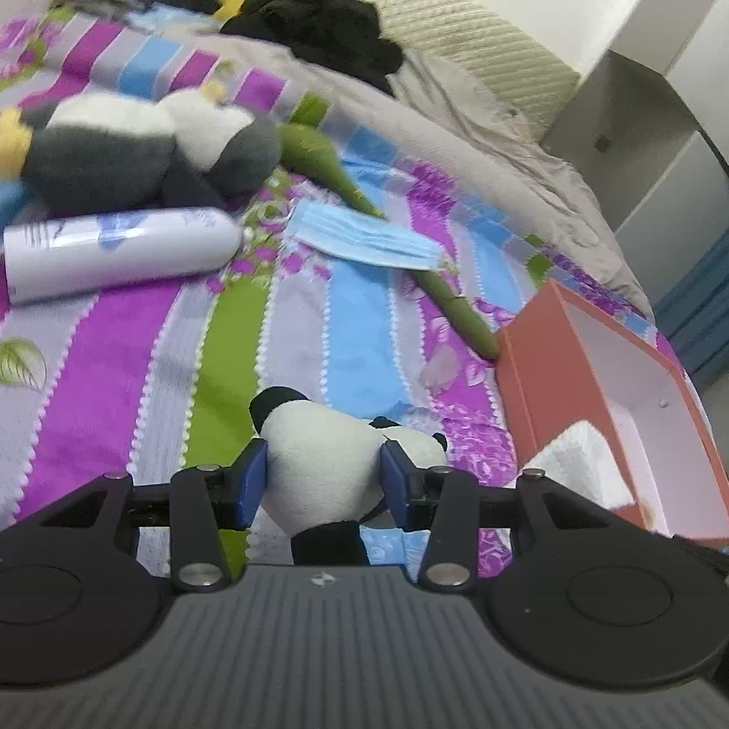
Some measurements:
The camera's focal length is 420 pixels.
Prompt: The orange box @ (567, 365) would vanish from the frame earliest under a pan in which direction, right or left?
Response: left

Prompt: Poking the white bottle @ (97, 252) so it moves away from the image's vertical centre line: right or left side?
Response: right

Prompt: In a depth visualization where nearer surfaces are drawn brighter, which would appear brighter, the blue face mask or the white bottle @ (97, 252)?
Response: the white bottle

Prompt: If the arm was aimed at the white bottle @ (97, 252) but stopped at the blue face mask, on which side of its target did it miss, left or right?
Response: right

